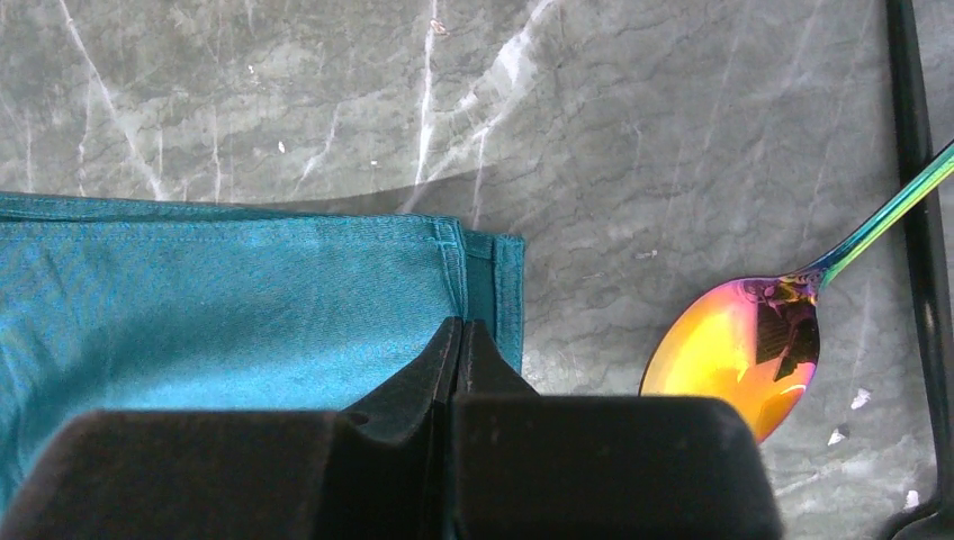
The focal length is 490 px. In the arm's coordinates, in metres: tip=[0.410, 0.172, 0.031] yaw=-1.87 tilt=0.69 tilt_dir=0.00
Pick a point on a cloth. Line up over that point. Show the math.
Cloth: pixel (183, 306)
Spot straight below the gripper: (481, 312)
Gap right in the picture ≈ -0.118 m
Gap up in the picture ≈ -0.005 m
Picture right, in the arm's axes = (cos(yaw), sin(yaw)) = (cos(-1.87), sin(-1.87)) = (-0.295, -0.956)
Picture up, in the arm's axes = (-sin(yaw), cos(yaw)) = (0.956, -0.295)
Move = gap right · picture right + gap up · picture up = -0.118 · (-0.295, -0.956) + (-0.005) · (0.956, -0.295) = (0.030, 0.114) m
New position = tip + move = (0.410, 0.172) + (0.030, 0.114) = (0.440, 0.286) m
Length of the move = √(0.030² + 0.114²) = 0.118 m
Lined up before the move (within 0.02 m)? 0.118 ≥ 0.02, so no
